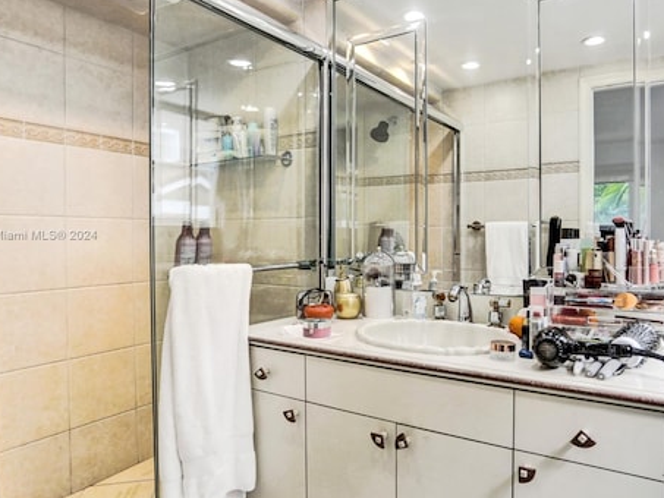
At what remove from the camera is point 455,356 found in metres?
1.30

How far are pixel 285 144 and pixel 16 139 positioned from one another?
102cm

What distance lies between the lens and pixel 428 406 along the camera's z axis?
1.26 m

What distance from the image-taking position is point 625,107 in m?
1.45

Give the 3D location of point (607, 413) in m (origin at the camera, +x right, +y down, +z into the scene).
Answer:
(0.61, 0.36, 0.99)

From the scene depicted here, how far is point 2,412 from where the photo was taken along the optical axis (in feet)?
6.41

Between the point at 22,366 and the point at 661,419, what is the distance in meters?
2.18

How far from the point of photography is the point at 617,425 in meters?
0.98

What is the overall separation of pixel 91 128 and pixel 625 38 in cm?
216

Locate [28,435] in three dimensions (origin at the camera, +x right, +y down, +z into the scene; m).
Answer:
(-1.19, 0.74, 2.03)

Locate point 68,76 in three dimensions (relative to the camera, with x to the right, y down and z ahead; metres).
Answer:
(-1.11, -0.74, 2.11)

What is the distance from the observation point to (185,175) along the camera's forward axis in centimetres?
166

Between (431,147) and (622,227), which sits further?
(431,147)

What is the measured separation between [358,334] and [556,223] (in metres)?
0.79

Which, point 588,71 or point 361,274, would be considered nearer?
point 588,71

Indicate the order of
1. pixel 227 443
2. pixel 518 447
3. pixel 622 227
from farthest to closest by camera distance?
pixel 227 443, pixel 622 227, pixel 518 447

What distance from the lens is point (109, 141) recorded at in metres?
2.28

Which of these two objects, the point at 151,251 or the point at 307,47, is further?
the point at 307,47

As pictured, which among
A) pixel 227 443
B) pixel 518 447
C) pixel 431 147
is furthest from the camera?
pixel 431 147

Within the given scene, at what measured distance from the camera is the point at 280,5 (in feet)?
6.65

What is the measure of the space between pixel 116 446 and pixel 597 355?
2168 mm

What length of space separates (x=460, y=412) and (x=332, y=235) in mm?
1104

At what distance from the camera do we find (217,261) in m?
1.72
